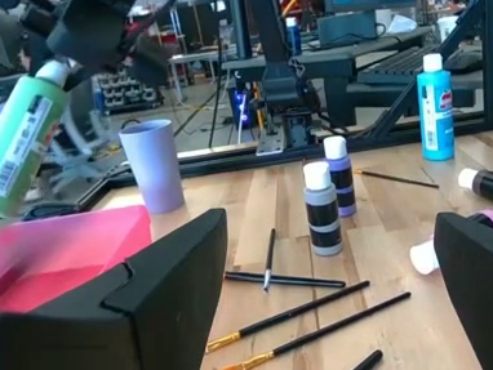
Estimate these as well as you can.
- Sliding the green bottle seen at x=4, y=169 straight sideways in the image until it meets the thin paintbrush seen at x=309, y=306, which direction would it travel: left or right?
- Right
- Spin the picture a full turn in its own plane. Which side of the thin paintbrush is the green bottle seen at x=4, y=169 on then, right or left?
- Left
